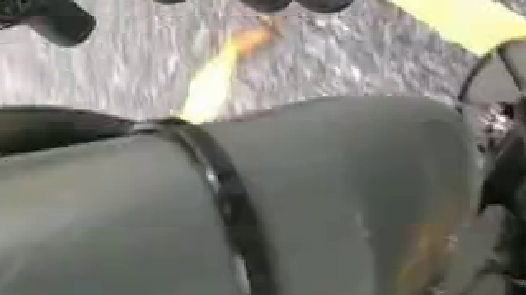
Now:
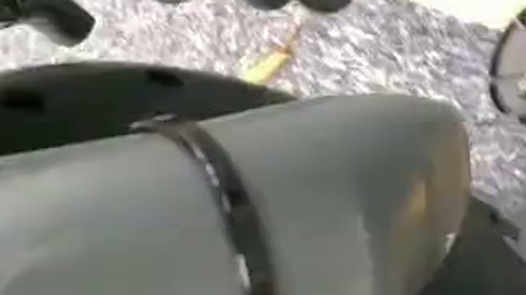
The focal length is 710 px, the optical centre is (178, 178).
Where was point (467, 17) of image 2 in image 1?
[449, 36]
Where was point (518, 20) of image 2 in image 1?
[496, 51]
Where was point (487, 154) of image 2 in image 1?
hidden
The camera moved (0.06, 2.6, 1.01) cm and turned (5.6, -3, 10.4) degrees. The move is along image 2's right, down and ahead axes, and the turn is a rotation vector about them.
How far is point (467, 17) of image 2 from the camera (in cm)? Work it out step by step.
Same point in image 1: (449, 36)
Lens distortion: small
Corrected for the turn = (449, 36) rotated by (-5.6, 3, -10.4) degrees = (463, 55)
Shift in y = 55 − 17 = 38 px
Pixels from centre = 55 − 178 = -123 px
Depth = (focal length × move down − pixels from centre × move ahead) ÷ shift = (710 × 2.6 − (-123) × 1.01) ÷ 38 = (1846 − (-124.23)) ÷ 38 = 1970.23 ÷ 38 = 51.8 cm
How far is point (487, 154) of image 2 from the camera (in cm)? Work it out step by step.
Same point in image 1: hidden, so can't triangulate
Estimated depth ≈ 53.0 cm
